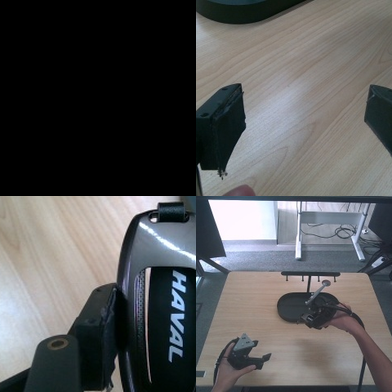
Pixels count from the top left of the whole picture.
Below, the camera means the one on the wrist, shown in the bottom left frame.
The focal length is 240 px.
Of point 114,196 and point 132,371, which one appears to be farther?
point 114,196

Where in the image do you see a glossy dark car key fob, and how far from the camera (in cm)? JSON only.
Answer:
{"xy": [166, 316], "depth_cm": 8.5}

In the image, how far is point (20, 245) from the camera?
10.53 inches

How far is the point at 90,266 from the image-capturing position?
0.247m

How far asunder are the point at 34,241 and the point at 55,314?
80 millimetres

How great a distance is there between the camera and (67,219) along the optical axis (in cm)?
25.9

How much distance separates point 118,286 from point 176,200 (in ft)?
0.602

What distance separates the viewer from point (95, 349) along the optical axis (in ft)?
0.245

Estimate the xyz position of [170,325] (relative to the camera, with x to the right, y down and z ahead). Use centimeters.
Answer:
(2.7, 1.2, 8.5)

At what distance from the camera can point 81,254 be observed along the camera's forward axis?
0.251 m

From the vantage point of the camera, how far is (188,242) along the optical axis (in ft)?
0.270

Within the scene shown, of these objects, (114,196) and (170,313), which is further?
(114,196)

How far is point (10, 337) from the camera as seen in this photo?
0.846 feet

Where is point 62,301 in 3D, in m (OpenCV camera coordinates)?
(-0.034, 0.007, 0.249)

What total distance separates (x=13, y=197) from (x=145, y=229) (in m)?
0.232

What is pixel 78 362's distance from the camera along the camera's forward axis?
65 mm

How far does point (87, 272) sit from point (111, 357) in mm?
168
